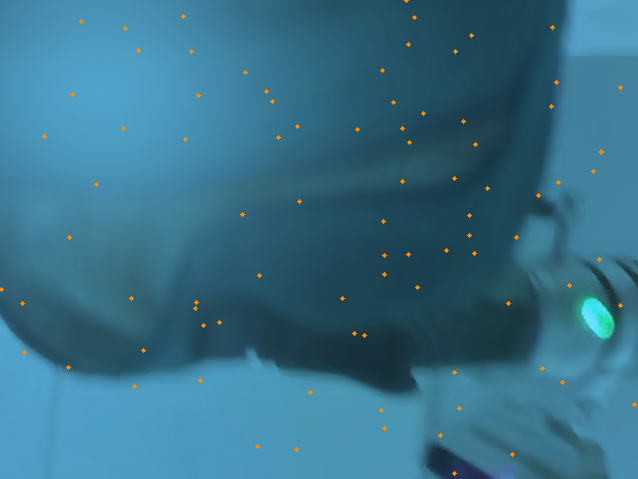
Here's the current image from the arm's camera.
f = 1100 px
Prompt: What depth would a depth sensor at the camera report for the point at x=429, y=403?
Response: Depth: 1329 mm.

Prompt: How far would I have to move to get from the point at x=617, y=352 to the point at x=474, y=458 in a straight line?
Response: Around 76 mm, point to point.

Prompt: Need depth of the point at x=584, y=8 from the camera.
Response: Around 711 mm.

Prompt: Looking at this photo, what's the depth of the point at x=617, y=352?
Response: I'd estimate 479 mm.

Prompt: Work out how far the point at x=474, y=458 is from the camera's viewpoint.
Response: The point at x=474, y=458 sits about 478 mm away.

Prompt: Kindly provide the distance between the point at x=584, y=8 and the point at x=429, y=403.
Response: Best guess: 708 mm.

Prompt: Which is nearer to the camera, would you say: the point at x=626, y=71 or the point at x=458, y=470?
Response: That would be the point at x=458, y=470.

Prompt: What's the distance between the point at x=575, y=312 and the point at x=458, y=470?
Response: Somewhere around 85 mm.

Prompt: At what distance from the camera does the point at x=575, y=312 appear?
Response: I'd estimate 468 mm.

